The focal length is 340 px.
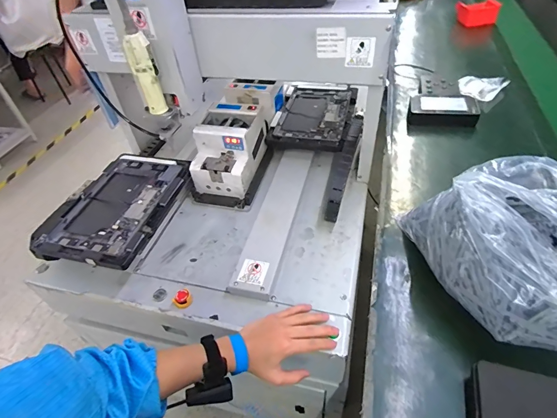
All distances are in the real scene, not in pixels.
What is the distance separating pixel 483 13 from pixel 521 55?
277 mm

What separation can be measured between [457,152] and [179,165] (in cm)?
66.9

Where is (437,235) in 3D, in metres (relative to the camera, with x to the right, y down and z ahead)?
(0.237, 0.040, 0.501)

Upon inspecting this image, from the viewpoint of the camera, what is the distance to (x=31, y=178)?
6.015ft

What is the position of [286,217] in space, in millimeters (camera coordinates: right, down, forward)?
(18, 18, 717)

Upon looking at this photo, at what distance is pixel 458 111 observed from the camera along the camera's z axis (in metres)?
0.828

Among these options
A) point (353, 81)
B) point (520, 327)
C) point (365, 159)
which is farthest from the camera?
point (365, 159)

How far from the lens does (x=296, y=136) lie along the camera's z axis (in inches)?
31.64

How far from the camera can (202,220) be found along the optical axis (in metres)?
0.745

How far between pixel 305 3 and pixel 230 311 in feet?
1.806

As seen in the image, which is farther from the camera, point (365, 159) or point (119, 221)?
point (365, 159)

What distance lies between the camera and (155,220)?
670mm

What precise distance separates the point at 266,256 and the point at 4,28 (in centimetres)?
238.3

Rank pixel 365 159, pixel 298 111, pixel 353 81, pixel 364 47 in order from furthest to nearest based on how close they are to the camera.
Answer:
pixel 298 111
pixel 365 159
pixel 353 81
pixel 364 47

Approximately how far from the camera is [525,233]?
0.423 m

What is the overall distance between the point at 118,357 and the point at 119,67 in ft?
1.993

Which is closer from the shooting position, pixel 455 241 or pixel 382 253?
pixel 455 241

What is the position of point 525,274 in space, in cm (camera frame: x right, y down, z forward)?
(31.2, 8.2, 42.4)

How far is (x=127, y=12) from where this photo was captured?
539mm

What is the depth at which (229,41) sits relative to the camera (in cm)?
63.7

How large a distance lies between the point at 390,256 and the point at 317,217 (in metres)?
0.185

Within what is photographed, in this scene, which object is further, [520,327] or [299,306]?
[299,306]

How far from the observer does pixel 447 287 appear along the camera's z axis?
0.486 metres
